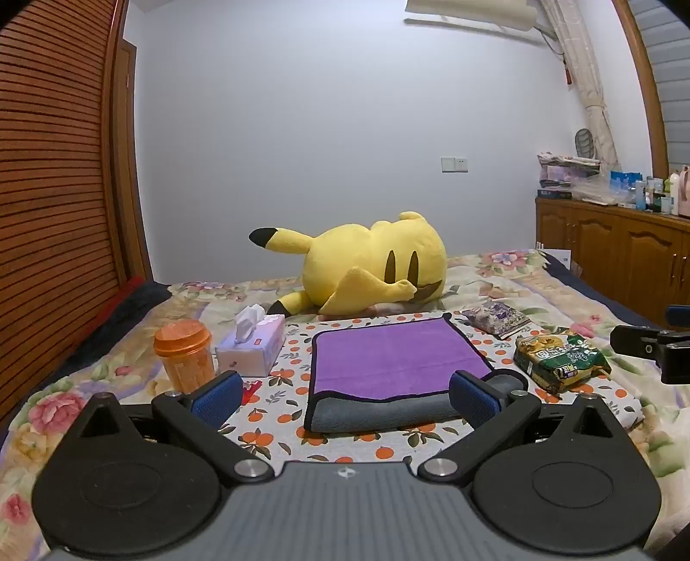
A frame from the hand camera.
Q: What's the additional depth of the surface at (277,307) compared with the surface at (104,415)?
(A) 21.1 cm
(B) 77.0 cm
(C) 40.3 cm
A: (B)
Q: Which of the two, the surface at (142,228) or the surface at (388,269), is further from the camera?
(A) the surface at (388,269)
(B) the surface at (142,228)
A: (B)
Q: Depth of the surface at (543,149) from the viewer?
(A) 171.5 cm
(B) 312.6 cm
A: (A)
Q: Is the surface at (455,52) located more distant from the camera compared to the surface at (505,334)?
(A) Yes
(B) No
A: (A)
Q: The surface at (104,415) and the surface at (277,307): distance?
(A) 120.9 cm
(B) 77.9 cm
A: (B)
